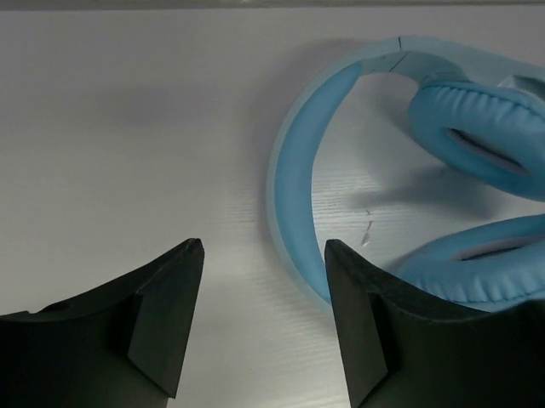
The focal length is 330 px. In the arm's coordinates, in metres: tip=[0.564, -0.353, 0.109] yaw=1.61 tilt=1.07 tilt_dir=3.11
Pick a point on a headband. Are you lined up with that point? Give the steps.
Headband: at (293, 170)
Spot straight below the gripper: (251, 253)
Offset right in the picture ≈ 0.022 m
Offset up in the picture ≈ 0.046 m
Picture right, in the arm's axes = (cos(yaw), sin(yaw)) = (cos(1.61), sin(1.61)) = (-0.039, 0.999)
Picture up, in the arm's axes = (-sin(yaw), cos(yaw)) = (-0.999, -0.039)
Move = offset right · picture right + offset up · picture up = 0.022 · (-0.039, 0.999) + 0.046 · (-0.999, -0.039) = (-0.047, 0.020) m
Target = tip + move = (0.564, -0.353) + (-0.047, 0.020) = (0.517, -0.333) m
Length of the move = √((-0.047)² + 0.020²) = 0.051 m
Lined up (within 0.02 m)? 0.051 ≥ 0.02, so no
